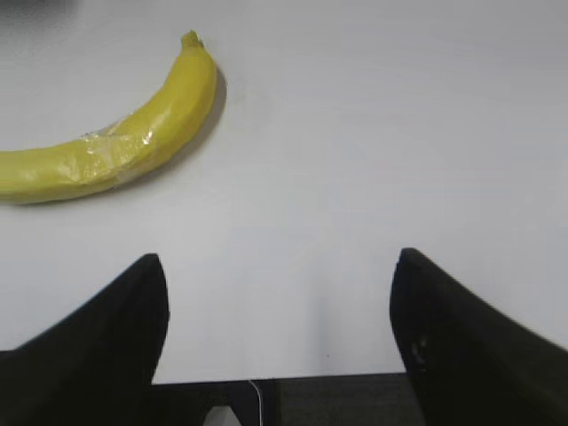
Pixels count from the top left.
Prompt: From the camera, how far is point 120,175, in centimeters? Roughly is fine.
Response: 28 cm

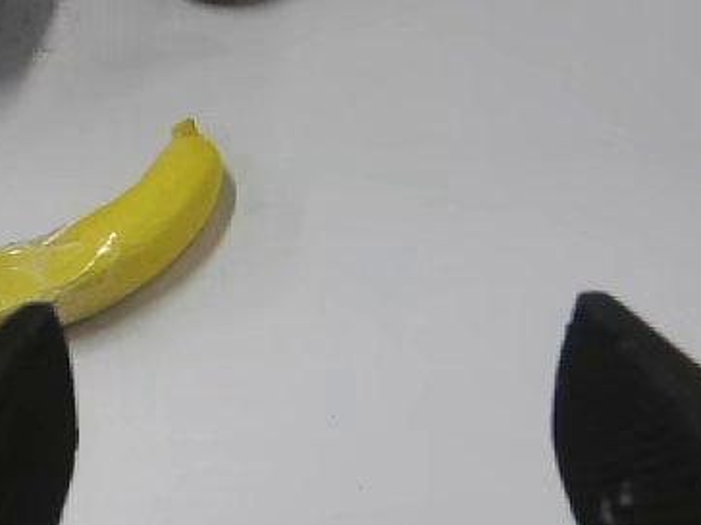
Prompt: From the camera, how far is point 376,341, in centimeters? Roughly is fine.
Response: 38 cm

